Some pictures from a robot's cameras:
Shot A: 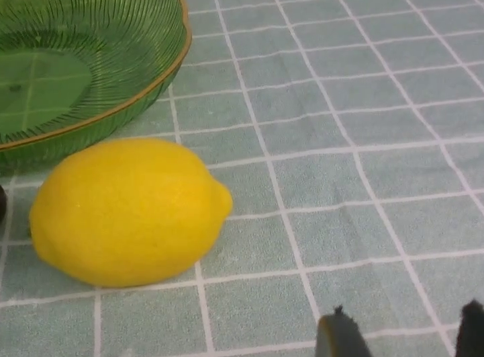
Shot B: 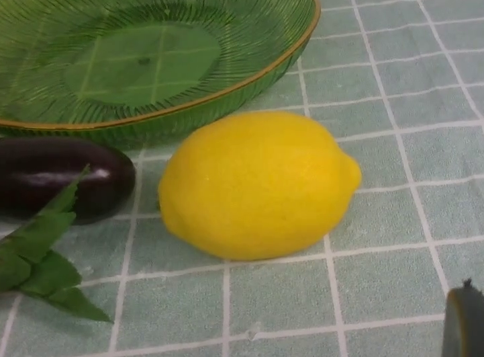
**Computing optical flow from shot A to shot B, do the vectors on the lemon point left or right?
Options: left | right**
right

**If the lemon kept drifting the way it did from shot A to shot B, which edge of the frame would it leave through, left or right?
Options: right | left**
right

